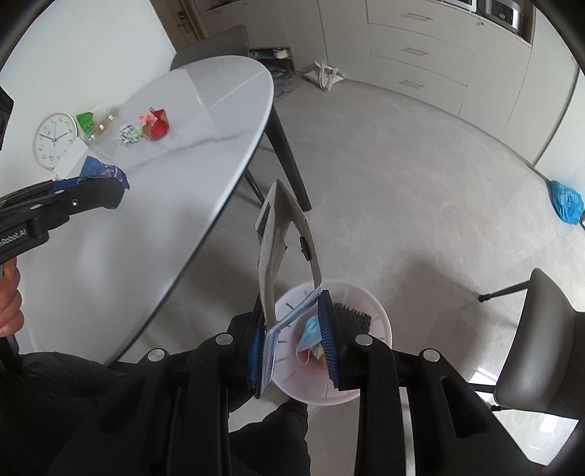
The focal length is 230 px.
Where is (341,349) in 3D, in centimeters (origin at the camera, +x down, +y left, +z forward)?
(3.8, -1.7, 7.2)

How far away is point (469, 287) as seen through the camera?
2.689ft

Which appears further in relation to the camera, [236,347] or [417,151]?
[417,151]

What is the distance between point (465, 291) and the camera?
2.681 feet

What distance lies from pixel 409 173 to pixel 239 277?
109.4cm

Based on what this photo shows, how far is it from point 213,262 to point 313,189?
659mm

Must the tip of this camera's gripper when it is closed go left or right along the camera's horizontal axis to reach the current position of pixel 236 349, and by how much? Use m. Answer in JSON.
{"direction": "left", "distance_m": 0.022}

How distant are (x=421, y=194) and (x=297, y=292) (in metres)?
0.990

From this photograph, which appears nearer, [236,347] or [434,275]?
[236,347]

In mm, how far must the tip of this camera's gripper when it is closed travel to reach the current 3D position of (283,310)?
360

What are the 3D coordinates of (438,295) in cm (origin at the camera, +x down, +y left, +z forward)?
(24.6, -65.9, 84.6)

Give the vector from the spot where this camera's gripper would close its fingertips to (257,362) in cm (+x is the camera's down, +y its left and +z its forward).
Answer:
(0.7, 1.4, -5.6)

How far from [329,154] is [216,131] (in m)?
1.046

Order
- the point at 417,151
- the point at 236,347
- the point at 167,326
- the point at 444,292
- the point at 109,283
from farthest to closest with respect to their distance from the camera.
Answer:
the point at 417,151
the point at 167,326
the point at 444,292
the point at 109,283
the point at 236,347

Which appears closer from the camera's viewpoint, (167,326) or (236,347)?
(236,347)

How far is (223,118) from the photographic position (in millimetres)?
380

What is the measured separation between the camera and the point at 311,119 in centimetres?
147.2

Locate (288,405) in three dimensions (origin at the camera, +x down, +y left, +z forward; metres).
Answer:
(0.586, 0.014, 0.649)

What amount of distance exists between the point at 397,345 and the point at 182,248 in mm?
899

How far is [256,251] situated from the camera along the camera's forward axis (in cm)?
110.9

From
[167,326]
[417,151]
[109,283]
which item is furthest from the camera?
[417,151]

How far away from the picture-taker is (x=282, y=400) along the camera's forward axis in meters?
0.779

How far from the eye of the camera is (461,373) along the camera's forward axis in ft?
2.188

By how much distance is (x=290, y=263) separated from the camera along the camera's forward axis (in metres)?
1.048

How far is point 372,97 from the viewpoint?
1.488 meters

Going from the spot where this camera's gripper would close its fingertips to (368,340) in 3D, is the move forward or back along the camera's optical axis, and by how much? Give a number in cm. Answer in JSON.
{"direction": "back", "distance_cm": 5.6}

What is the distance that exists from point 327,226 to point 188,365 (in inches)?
41.48
